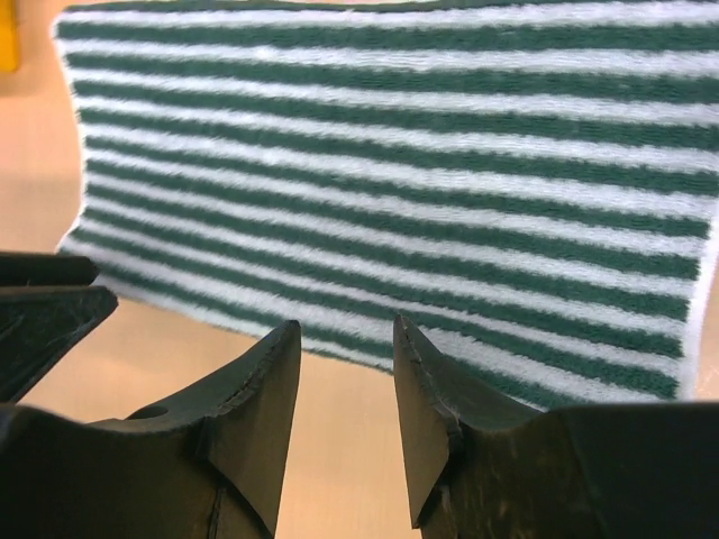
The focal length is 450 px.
Can you measure the point at (x=346, y=422) to the point at (x=437, y=203) (cm)?
Answer: 13.6 cm
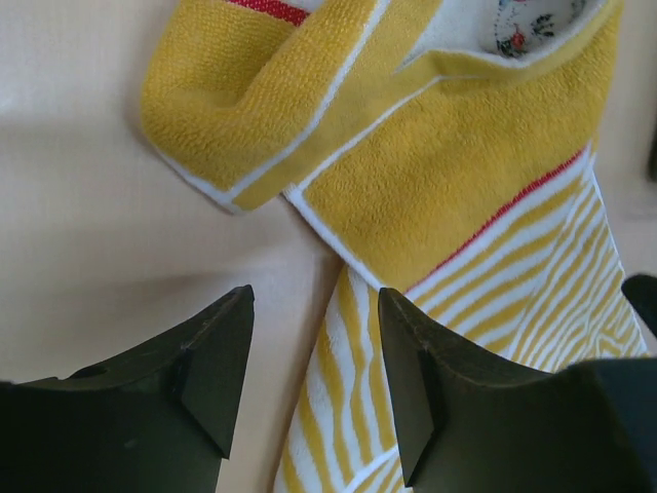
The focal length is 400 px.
Can you measure the point at (x=540, y=220) to the point at (x=561, y=251) (cm)?
Answer: 13.4 cm
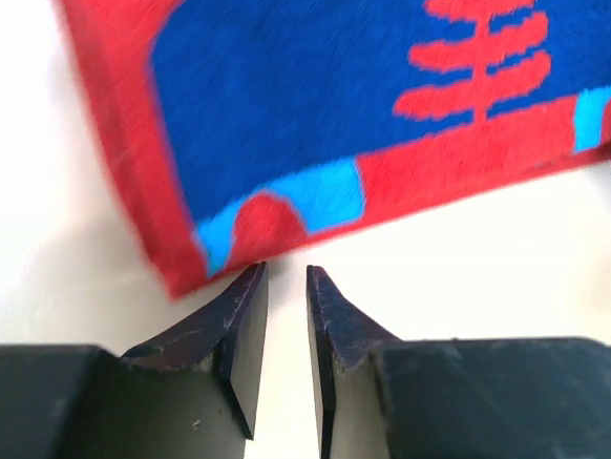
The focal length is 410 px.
Can you measure the point at (x=331, y=12) to the point at (x=595, y=222) (cm)?
Answer: 20.3 cm
